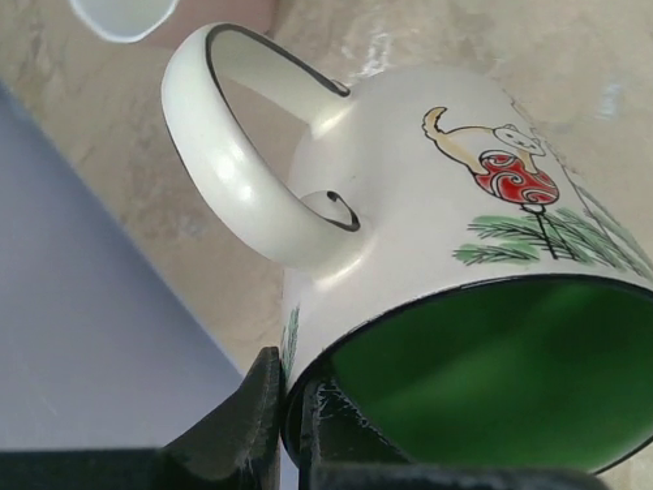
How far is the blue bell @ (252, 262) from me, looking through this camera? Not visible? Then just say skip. skip
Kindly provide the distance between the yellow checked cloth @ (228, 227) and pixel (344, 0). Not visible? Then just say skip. skip
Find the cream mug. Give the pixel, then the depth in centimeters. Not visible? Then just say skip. (465, 244), 10.1 cm
